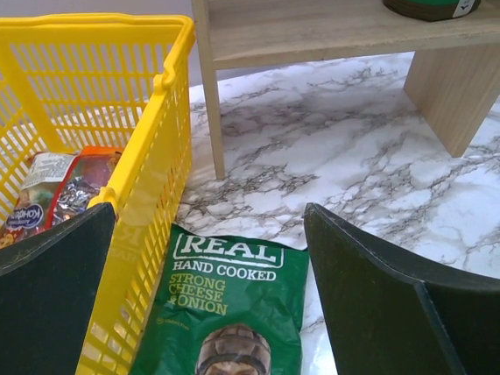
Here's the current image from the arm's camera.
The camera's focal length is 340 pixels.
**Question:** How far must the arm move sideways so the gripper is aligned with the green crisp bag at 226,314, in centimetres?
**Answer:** Right: 1.1 centimetres

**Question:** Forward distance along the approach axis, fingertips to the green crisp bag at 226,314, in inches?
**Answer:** 1.5 inches

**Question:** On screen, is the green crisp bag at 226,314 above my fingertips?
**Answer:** No

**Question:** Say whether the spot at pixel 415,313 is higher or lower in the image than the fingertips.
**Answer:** Lower

